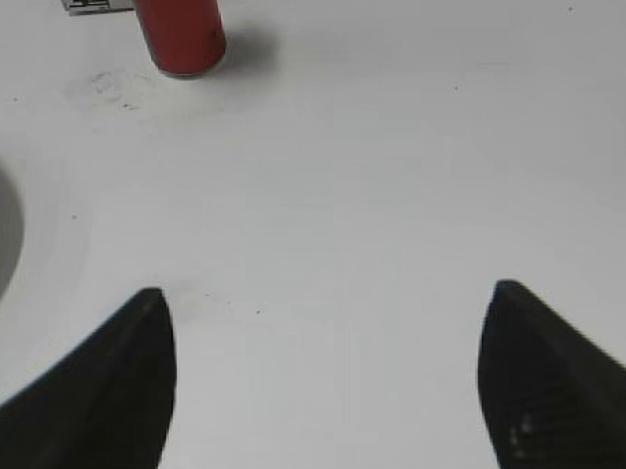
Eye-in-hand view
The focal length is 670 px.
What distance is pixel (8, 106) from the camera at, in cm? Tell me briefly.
The camera sees pixel (8, 106) at a depth of 48 centimetres.

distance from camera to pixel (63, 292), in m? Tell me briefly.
The camera is separated from pixel (63, 292) by 0.39 metres.

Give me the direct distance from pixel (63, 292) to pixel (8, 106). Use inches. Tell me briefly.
Pixel (63, 292) and pixel (8, 106) are 7 inches apart.

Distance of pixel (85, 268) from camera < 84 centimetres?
Yep.

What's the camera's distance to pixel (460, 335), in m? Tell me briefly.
The distance between the lens and pixel (460, 335) is 0.36 metres.

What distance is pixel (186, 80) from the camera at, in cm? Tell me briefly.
The distance from the camera to pixel (186, 80) is 48 centimetres.

